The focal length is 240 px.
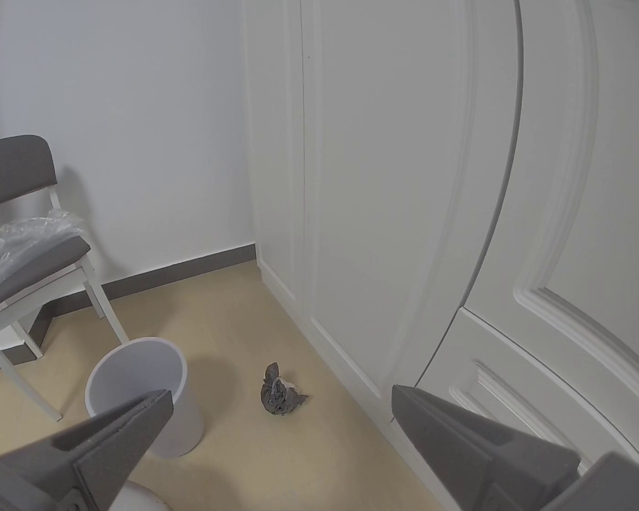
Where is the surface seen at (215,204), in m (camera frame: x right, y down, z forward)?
(-0.461, -0.238, 1.001)

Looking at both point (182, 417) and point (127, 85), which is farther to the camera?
point (127, 85)

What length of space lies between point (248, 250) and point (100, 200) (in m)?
0.734

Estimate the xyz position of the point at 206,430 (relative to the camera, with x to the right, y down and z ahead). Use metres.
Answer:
(-0.274, 0.448, 0.466)

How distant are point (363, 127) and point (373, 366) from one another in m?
0.455

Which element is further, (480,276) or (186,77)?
(186,77)

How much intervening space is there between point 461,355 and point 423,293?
104 mm

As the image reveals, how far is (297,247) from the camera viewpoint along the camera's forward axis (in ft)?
2.155

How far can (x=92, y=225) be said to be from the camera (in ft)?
2.299

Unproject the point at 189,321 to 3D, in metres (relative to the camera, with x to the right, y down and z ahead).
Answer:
(-0.496, 0.253, 0.803)

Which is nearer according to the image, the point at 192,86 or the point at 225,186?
the point at 192,86

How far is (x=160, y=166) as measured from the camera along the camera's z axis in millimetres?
794

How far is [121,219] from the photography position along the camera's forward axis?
2.534 feet

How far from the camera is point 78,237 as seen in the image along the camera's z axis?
17.65 inches

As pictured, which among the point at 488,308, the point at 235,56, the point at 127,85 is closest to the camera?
the point at 488,308

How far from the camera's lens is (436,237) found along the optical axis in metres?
0.307

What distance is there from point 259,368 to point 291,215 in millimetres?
469

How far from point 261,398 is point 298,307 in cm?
31.3

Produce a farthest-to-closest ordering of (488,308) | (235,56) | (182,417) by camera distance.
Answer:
(235,56) > (182,417) > (488,308)

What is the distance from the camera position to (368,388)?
0.502 metres

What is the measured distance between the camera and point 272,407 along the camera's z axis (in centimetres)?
45.3

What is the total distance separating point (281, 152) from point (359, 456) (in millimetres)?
788

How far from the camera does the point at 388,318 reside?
41.6 centimetres
